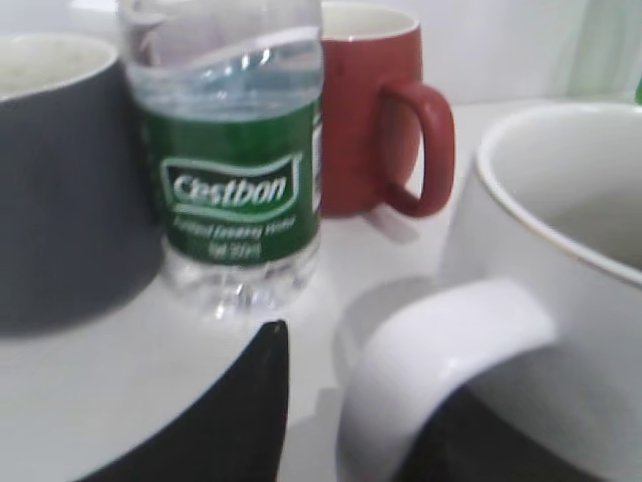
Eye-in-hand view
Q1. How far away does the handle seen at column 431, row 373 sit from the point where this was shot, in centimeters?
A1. 8cm

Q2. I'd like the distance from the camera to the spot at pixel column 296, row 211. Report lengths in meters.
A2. 0.16m

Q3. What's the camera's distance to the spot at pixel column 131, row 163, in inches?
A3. 6in

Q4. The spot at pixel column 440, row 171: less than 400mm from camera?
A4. Yes

